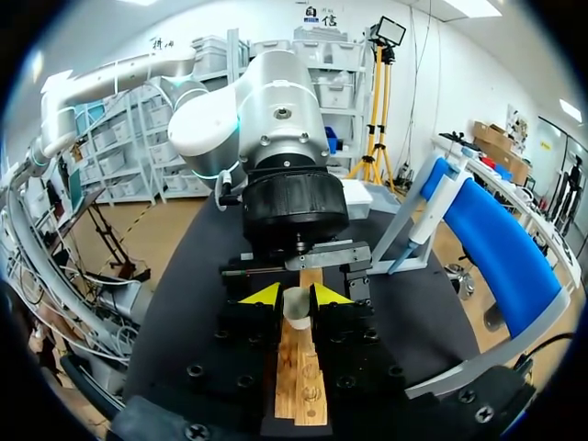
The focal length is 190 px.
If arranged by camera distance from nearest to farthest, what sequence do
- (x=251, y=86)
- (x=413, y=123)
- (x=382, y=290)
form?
(x=251, y=86)
(x=382, y=290)
(x=413, y=123)

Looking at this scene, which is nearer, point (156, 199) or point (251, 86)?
point (251, 86)

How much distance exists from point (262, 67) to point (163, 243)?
6.219ft

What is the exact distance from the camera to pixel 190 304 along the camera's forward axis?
0.323 meters

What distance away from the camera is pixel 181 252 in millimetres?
442

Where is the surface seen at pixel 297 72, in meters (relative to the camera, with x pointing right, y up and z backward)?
(-0.001, 0.177, -0.193)

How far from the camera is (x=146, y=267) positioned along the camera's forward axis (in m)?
1.267

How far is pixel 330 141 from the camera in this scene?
160.5cm

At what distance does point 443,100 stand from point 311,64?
76.52 inches

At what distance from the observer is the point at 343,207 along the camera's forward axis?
0.109 meters

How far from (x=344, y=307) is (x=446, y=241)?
6.585ft

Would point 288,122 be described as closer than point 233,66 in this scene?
Yes

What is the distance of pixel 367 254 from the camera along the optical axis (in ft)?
0.516

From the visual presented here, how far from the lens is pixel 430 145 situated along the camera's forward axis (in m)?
2.138

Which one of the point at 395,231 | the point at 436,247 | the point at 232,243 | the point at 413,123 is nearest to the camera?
the point at 395,231

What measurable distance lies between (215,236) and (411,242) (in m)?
0.464

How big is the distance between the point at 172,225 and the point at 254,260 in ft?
6.678

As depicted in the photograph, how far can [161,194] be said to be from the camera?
2045 millimetres

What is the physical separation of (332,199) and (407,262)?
1.271 ft

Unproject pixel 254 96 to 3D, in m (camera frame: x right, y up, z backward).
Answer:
(-0.048, 0.129, -0.181)

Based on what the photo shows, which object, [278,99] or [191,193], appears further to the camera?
[191,193]

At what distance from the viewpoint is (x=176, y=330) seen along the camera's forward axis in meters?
0.270

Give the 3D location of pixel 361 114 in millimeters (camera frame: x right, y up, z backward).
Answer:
(570, 900, -1506)
